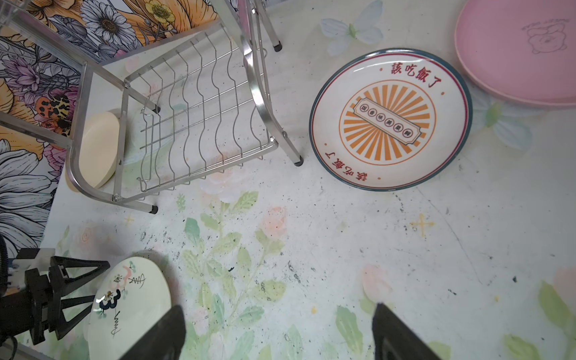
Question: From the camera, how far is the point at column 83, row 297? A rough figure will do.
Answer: 41 centimetres

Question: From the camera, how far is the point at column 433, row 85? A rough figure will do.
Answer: 32 centimetres

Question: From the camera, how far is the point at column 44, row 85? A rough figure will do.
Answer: 62 centimetres

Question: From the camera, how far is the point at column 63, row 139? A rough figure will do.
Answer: 32 centimetres

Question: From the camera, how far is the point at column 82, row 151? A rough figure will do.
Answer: 57 centimetres

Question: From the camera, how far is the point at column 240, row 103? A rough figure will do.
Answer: 44 centimetres

